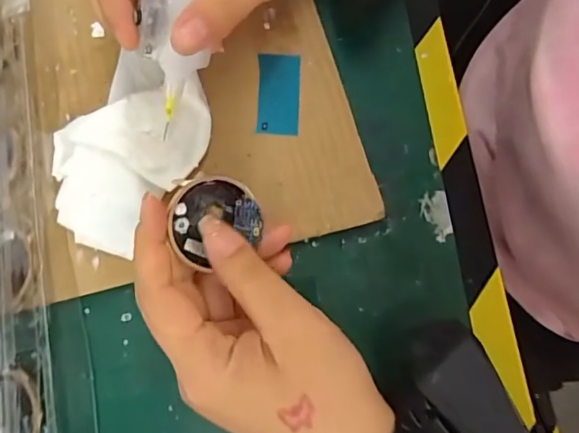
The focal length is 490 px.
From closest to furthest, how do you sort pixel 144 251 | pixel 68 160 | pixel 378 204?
pixel 144 251 → pixel 68 160 → pixel 378 204

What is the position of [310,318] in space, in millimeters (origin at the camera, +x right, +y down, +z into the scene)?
(7, 41, 211)

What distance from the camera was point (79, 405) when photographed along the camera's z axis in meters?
0.25

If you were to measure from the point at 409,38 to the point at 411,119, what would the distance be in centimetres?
5.0

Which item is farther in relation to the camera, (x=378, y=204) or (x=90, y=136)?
(x=378, y=204)

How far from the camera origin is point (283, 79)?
11.02 inches

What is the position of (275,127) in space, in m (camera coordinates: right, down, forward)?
(-0.008, -0.051, 0.274)

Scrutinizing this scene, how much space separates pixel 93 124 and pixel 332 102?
5.32 inches

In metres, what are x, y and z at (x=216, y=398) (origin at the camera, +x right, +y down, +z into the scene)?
(-0.029, 0.069, 0.197)

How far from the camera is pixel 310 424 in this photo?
19.8 cm

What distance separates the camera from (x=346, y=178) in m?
0.28

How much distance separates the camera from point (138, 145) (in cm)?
25.0

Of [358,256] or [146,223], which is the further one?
[358,256]

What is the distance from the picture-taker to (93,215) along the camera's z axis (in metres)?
0.24

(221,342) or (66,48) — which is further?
(66,48)

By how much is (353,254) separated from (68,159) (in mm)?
163

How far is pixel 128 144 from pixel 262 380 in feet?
0.44

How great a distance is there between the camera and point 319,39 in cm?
28.2

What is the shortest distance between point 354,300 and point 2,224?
19.1 centimetres

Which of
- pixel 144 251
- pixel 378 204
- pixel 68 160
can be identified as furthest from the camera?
pixel 378 204

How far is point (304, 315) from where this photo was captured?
0.21 m

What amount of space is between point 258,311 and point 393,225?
11.2 cm

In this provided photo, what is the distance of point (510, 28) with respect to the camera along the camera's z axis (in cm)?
40.3
